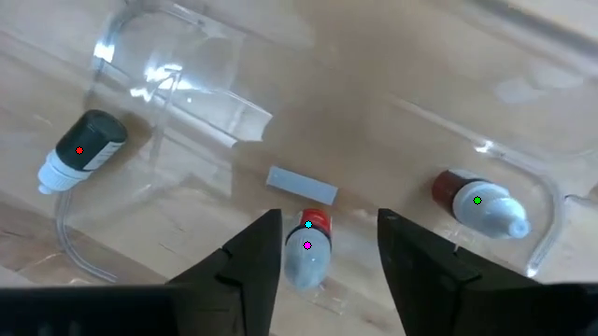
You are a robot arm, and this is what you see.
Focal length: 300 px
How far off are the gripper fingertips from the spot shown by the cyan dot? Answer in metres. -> 0.013 metres
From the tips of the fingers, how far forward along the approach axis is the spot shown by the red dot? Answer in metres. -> 0.031 metres
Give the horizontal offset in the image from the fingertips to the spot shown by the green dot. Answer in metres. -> right by 0.047 metres
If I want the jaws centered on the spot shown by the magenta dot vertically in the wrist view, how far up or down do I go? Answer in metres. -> down by 0.008 metres
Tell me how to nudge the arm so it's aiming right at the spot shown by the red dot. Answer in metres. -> left by 0.109 metres; up by 0.017 metres
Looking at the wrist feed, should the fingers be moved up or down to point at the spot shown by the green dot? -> up
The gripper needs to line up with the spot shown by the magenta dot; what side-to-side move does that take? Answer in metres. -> left by 0.009 metres
